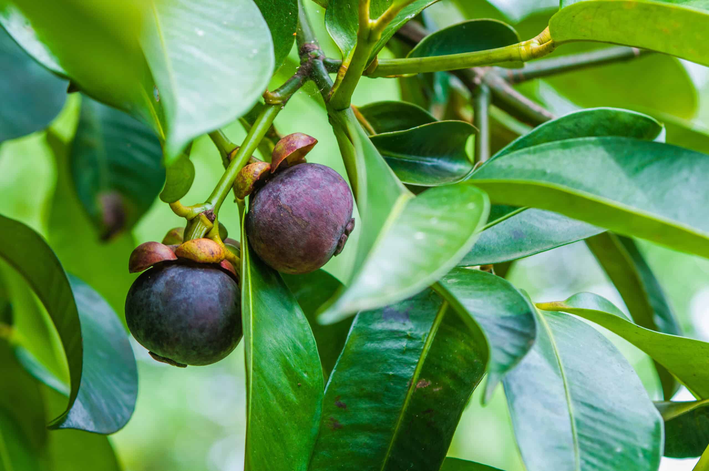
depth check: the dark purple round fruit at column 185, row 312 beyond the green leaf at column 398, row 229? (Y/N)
Y

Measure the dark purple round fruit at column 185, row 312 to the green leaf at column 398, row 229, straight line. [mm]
Taking depth into account, the dark purple round fruit at column 185, row 312 and the green leaf at column 398, row 229 are 138 millimetres apart.

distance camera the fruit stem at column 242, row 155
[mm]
Along the camera's viewing axis, the fruit stem at column 242, row 155 is 438 millimetres out.

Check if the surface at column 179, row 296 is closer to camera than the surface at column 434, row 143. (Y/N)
Y

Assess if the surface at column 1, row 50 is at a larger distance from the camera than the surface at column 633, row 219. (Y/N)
Y

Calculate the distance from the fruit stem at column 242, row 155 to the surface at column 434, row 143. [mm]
The fruit stem at column 242, row 155 and the surface at column 434, row 143 are 146 millimetres apart.

